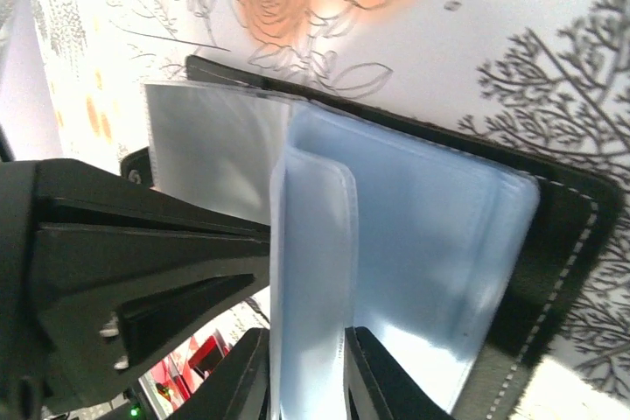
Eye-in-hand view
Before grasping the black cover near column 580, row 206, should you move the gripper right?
yes
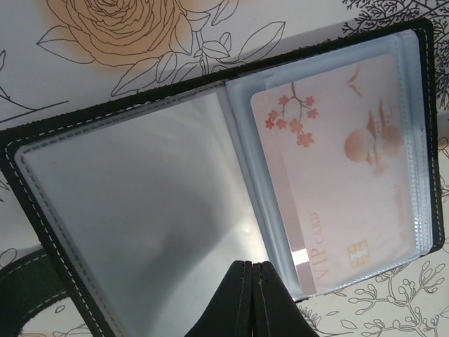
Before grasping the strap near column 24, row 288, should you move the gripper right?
no
